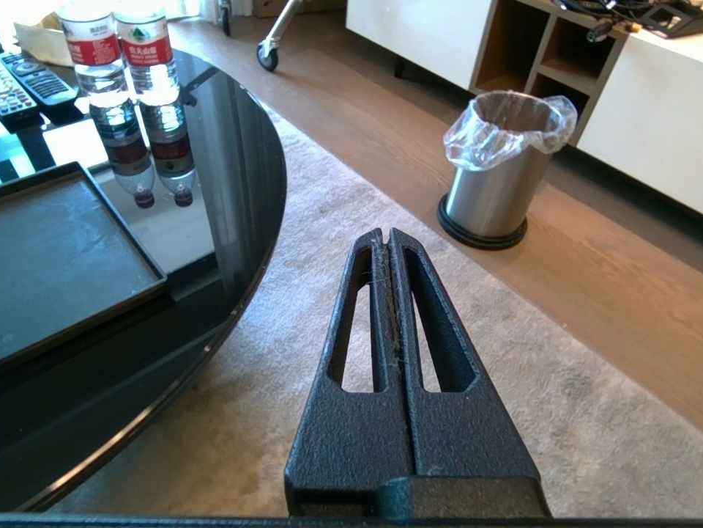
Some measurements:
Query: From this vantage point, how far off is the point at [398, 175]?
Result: Approximately 1.39 metres.
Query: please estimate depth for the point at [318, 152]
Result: Approximately 1.42 metres.
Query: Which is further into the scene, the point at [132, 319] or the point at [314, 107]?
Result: The point at [314, 107].
